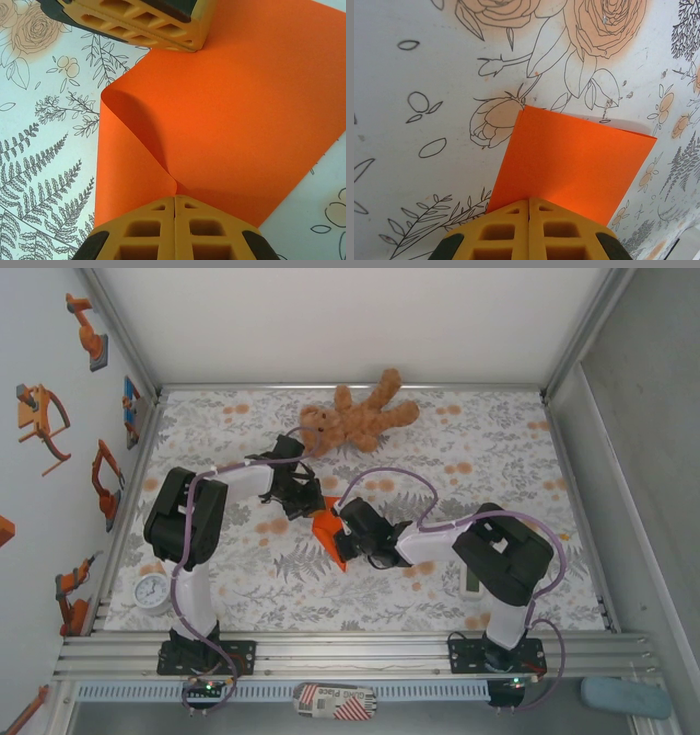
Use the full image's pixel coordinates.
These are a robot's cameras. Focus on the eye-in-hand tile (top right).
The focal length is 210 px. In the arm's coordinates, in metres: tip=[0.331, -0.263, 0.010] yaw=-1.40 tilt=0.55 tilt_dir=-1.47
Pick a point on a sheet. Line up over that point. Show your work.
Sheet: at (570, 162)
Going straight down, the gripper lands at: (527, 207)
Error right in the image: about 0.022 m
Error up in the image: about 0.016 m
Image right, in the arm's axes = (cos(yaw), sin(yaw)) = (cos(-1.40), sin(-1.40)) = (0.170, -0.985)
Image up, in the arm's axes = (-sin(yaw), cos(yaw)) = (0.985, 0.170)
Move = error right * image right + error up * image up = 0.022 * (0.170, -0.985) + 0.016 * (0.985, 0.170) = (0.019, -0.019) m
Goal = tip + move = (0.331, -0.263) + (0.019, -0.019) = (0.350, -0.282) m
Length of the move = sqrt(0.019^2 + (-0.019)^2) = 0.027 m
Lined up before moving (within 0.02 m)? 0.027 >= 0.02, so no
